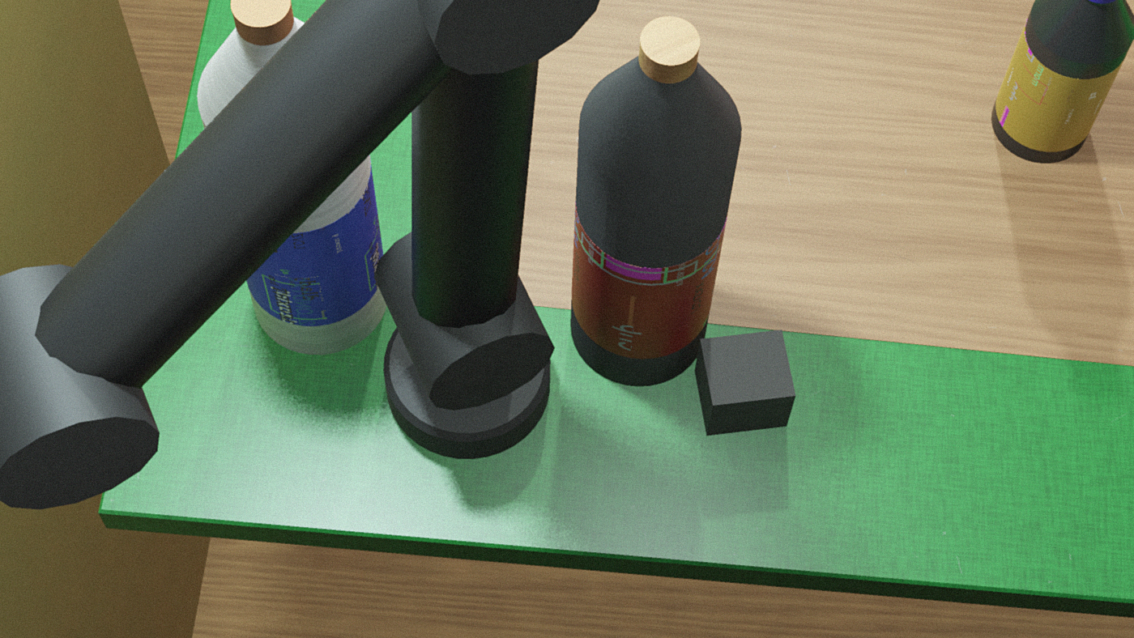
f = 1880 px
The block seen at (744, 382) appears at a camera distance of 115.2 centimeters.
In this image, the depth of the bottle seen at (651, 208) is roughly 100.5 centimeters.
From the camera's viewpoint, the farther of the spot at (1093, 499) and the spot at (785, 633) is the spot at (785, 633).
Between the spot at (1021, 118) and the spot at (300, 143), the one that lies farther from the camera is the spot at (1021, 118).
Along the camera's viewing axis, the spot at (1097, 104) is 123.0 centimeters out.
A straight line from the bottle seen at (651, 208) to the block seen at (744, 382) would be 18.8 centimeters long.
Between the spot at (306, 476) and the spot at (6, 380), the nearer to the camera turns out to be the spot at (6, 380).
